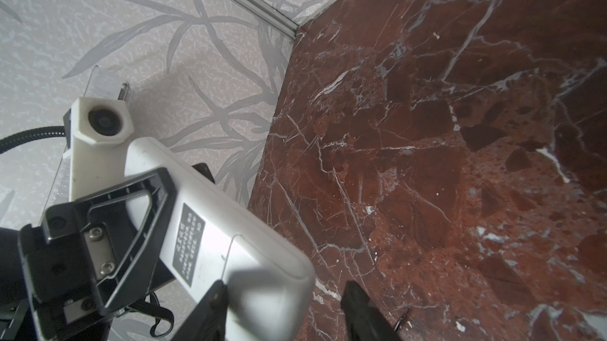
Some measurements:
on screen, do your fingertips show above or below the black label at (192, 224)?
below
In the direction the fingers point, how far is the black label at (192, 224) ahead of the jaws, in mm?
20
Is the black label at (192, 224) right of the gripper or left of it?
left
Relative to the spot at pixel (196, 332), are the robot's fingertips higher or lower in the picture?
higher
